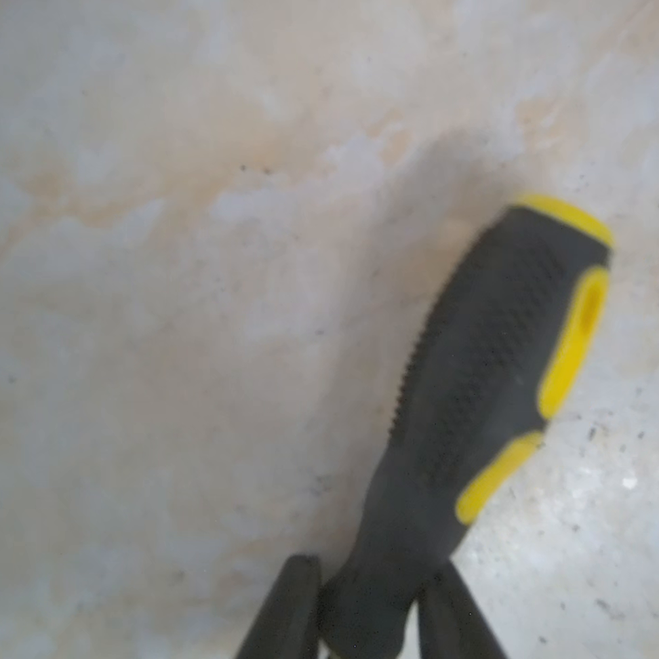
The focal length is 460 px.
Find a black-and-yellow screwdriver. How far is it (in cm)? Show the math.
Location: (472, 409)
Edge pixels: (397, 407), (519, 464)
Size in pixels = sqrt((519 - 397)**2 + (464 - 407)**2) = 135 px
Actual size ~ 2.0 cm
Distance = focal length * actual size / size in pixels = 460 * 2.0 / 135 = 6.8 cm
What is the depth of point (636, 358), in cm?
9.1
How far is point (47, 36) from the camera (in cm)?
7.5
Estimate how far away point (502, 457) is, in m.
0.070
